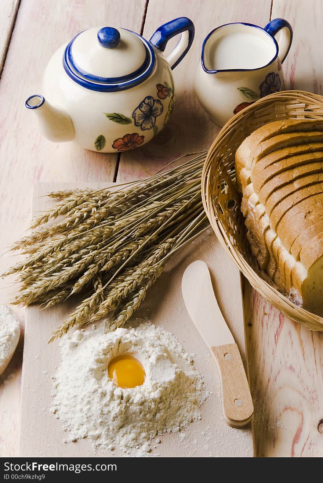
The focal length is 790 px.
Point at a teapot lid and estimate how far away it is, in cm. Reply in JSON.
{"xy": [108, 59], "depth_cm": 90.4}
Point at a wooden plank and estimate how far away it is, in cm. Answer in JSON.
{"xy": [160, 314], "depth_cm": 89.7}
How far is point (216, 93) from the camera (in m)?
0.965
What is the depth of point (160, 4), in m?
1.147
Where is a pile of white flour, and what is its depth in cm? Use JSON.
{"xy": [127, 404], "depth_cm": 80.6}
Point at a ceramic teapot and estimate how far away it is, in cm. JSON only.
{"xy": [110, 86], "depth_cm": 90.3}
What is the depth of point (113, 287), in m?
0.885
